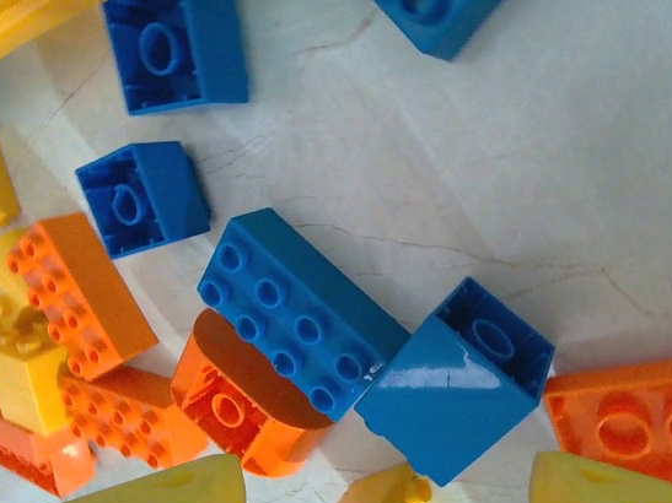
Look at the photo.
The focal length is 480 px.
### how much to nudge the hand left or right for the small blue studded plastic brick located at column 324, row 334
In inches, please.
left: 0.7 inches

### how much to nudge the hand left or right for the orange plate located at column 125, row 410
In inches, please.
left: 4.2 inches

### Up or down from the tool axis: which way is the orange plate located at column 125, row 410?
down

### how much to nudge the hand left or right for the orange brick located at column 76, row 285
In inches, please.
left: 4.7 inches

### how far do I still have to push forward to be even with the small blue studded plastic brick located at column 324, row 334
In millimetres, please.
52 millimetres

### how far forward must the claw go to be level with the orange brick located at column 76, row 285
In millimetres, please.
101 millimetres

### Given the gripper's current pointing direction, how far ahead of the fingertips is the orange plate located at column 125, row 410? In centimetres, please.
8.8 centimetres

